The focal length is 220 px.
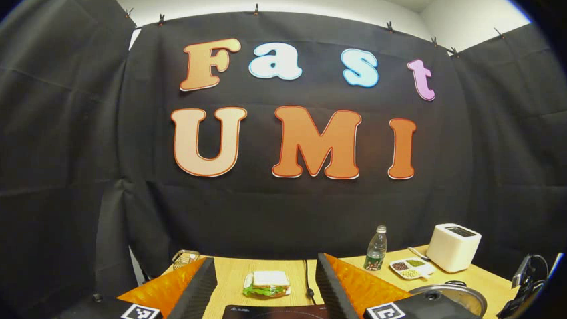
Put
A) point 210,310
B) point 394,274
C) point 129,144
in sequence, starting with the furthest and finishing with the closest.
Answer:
point 129,144
point 394,274
point 210,310

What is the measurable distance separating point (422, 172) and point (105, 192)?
1359 millimetres

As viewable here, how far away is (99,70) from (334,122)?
103.0cm

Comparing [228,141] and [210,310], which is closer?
[210,310]

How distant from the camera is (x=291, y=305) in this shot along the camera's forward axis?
0.453 metres

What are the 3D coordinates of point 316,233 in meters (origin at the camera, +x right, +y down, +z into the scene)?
(0.139, 0.338, 0.820)

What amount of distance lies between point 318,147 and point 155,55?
35.88 inches

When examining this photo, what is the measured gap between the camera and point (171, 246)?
799 millimetres

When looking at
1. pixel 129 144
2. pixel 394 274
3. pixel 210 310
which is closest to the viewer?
pixel 210 310

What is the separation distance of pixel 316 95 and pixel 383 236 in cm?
64.8

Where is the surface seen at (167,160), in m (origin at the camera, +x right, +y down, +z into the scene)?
(-0.471, 0.001, 0.783)

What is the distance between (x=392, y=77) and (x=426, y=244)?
0.976 meters

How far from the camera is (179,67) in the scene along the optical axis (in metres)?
0.795

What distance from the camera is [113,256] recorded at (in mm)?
519

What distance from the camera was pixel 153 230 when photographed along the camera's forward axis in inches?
29.57

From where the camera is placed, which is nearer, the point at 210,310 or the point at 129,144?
the point at 210,310

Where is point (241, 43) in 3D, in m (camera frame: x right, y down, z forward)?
(-0.175, -0.598, 0.819)

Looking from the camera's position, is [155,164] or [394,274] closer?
[394,274]

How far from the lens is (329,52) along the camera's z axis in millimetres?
848

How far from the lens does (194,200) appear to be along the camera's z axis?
2.591 ft

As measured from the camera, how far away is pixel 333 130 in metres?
0.837

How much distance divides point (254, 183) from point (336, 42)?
2.700 ft

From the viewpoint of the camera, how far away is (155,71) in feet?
2.581
